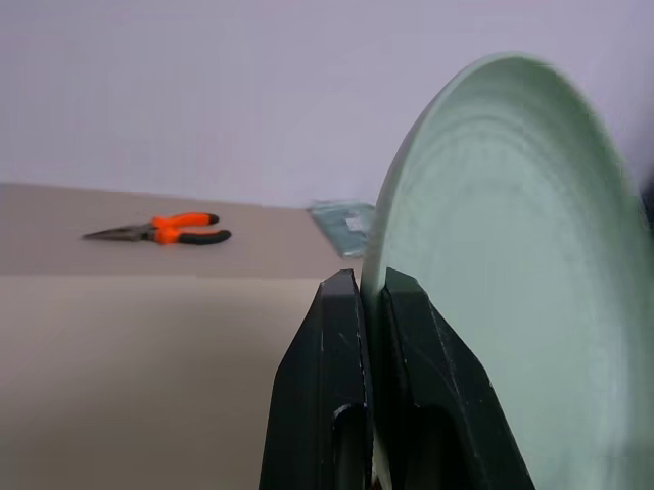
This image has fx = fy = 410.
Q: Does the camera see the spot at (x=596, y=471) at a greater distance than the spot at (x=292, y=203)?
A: No
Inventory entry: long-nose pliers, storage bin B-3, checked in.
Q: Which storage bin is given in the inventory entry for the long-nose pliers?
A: Bin B-3
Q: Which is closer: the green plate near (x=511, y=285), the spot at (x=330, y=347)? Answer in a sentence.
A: That would be the spot at (x=330, y=347).
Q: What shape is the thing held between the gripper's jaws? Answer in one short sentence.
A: It is round and shallow, like a disc with a raised rim.
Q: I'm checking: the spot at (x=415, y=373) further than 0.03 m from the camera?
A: Yes
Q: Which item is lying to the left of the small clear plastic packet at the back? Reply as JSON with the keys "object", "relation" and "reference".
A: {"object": "pliers", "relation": "left of", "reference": "plastic packet"}
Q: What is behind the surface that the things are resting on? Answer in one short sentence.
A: There is a plain, pale wall behind the surface.
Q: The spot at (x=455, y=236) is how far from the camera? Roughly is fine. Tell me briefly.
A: Approximately 0.14 m.
